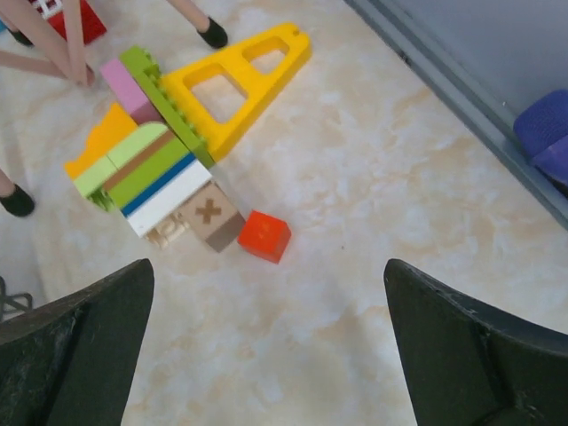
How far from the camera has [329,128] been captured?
0.297 meters

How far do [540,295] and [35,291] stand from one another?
0.347 meters

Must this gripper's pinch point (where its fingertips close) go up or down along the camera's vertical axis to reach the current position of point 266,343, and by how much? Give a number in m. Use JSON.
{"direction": "down", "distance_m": 0.061}

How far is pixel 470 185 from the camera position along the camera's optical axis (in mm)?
260

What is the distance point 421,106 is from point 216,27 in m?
0.185

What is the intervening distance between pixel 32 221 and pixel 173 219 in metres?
0.137

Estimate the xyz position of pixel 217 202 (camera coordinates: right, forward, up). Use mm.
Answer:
(-44, 254, 7)

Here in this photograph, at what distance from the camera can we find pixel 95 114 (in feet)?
1.138

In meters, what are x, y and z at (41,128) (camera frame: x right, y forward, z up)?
(-0.226, 0.352, 0.079)

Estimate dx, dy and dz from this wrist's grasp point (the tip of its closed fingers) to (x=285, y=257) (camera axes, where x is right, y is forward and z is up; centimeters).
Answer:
(0.6, 11.5, -0.9)

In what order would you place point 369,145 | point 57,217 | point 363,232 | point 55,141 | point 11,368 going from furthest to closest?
1. point 55,141
2. point 57,217
3. point 369,145
4. point 363,232
5. point 11,368

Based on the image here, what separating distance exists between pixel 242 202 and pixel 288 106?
0.296 feet

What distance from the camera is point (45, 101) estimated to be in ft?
1.196

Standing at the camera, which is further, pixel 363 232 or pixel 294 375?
pixel 363 232

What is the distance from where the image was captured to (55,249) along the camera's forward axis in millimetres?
299

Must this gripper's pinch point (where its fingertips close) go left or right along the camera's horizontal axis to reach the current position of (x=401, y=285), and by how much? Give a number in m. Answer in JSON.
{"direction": "right", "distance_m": 0.046}

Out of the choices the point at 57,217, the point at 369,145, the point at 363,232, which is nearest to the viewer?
the point at 363,232

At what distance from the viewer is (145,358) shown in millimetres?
253

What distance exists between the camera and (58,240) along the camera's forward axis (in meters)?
0.302

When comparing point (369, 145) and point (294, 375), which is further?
point (369, 145)

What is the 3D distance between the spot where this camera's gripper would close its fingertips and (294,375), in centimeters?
11.6

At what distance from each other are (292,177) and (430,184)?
3.84 inches

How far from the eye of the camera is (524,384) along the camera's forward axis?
0.223 ft

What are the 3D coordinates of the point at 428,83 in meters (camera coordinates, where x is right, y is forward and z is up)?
(0.115, 0.306, 0.103)

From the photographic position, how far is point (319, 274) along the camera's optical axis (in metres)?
0.255

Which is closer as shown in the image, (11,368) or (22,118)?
(11,368)

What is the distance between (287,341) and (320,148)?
0.141 meters
